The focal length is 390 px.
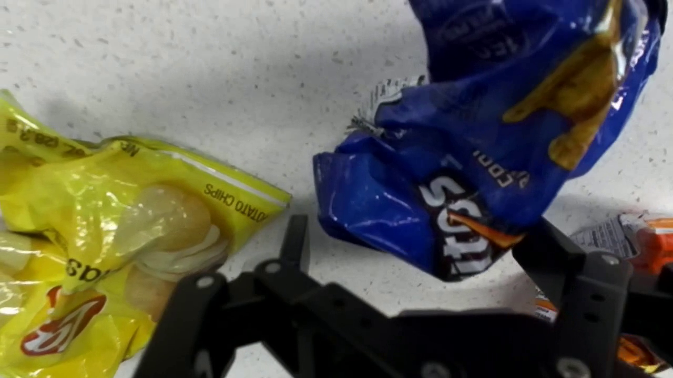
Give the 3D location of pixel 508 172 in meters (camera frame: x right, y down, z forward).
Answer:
(0.049, -0.005, 0.112)

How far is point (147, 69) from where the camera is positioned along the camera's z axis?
0.168m

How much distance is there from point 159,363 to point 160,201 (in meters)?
0.097

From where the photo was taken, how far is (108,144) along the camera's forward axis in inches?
6.62

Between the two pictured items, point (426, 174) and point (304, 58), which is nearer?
point (426, 174)

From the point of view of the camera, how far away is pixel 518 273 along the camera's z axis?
22.2 centimetres

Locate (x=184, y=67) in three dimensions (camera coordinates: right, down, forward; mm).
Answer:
(-67, -53, 168)

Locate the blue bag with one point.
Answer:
[473,132]

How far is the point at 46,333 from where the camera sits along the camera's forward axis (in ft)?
0.554

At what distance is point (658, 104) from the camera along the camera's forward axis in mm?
178

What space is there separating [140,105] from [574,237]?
8.92 inches

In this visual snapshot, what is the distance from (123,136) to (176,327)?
120mm

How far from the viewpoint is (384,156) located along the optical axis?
0.430 ft

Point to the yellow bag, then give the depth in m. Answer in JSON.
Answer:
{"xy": [158, 220], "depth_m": 0.164}

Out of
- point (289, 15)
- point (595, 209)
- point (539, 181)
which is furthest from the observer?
point (595, 209)

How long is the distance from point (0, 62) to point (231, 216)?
117 millimetres

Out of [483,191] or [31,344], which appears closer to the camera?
[483,191]

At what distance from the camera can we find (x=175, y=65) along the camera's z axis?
167 mm

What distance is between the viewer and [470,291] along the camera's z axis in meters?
0.226
